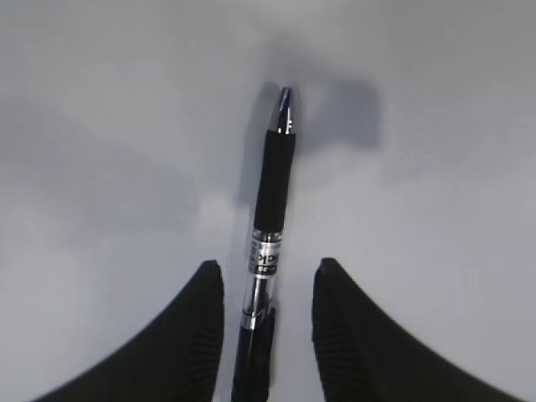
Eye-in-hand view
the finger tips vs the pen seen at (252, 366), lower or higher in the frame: Higher.
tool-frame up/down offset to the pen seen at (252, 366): Down by 6.6 cm.
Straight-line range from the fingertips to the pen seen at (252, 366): 7.1 cm.
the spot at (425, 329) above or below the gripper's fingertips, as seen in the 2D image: Below.
